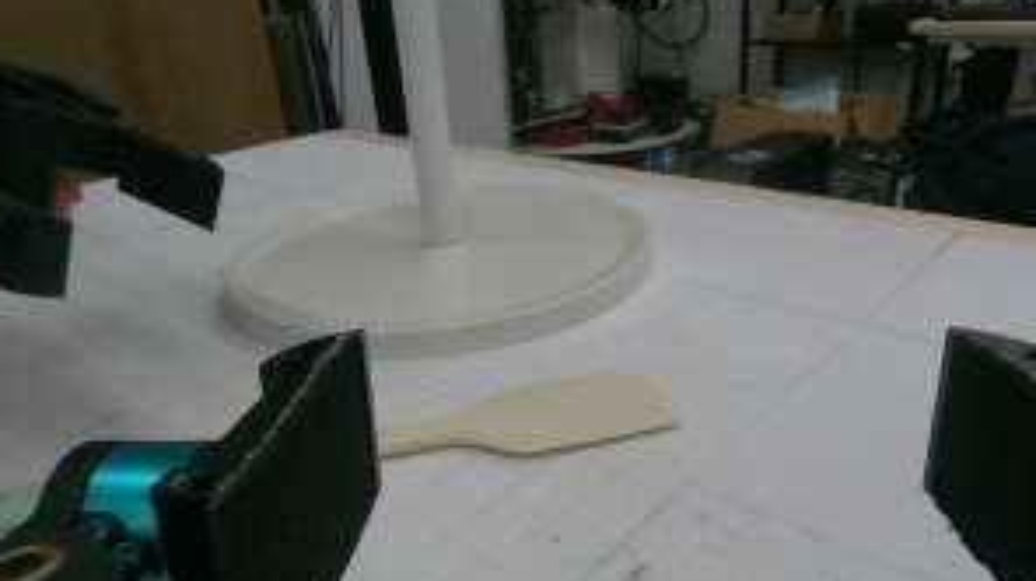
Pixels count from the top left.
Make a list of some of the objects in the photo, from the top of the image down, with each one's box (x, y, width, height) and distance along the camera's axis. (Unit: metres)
1. cardboard box: [763, 10, 81, 32], 3.062 m
2. cardboard box: [710, 88, 190, 59], 2.764 m
3. white round stand: [224, 186, 430, 171], 0.353 m

